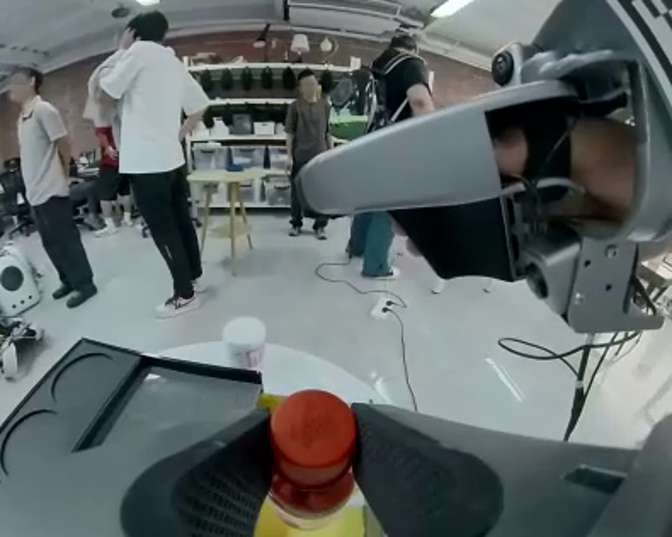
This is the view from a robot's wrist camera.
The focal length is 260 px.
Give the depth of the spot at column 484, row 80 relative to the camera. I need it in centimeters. 341 cm
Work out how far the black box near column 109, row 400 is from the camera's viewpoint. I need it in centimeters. 18 cm
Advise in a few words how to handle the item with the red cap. Grip gently and keep upright.
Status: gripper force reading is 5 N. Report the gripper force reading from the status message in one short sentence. The gripper force reading is 5 N.
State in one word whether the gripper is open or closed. Closed
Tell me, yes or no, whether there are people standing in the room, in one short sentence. Yes, several people are standing in the room.
